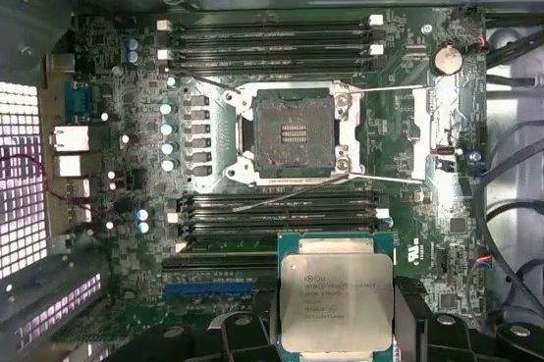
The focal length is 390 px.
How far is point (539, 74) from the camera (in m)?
0.302
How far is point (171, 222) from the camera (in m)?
0.274
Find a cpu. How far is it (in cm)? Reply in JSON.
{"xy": [336, 299], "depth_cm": 14.5}
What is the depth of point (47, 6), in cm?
22.2
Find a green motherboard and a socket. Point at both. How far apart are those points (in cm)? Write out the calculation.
Green motherboard: at (437, 236), depth ≈ 29.6 cm
Socket: at (296, 134), depth ≈ 28.8 cm
Difference across the image ≈ 13.3 cm
Depth difference = 29.6 - 28.8 = 0.8 cm
Distance = √(difference across the image² + depth difference²) = √(13.3² + 0.8²) = 13.3 cm
